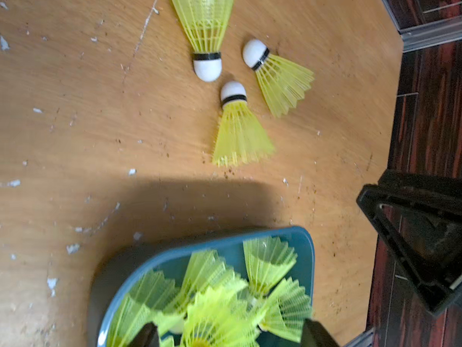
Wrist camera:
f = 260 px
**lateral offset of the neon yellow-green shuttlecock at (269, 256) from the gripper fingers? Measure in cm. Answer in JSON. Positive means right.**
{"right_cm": 5.2}

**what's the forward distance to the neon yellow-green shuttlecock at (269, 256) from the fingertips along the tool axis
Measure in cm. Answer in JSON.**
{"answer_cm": 16.5}

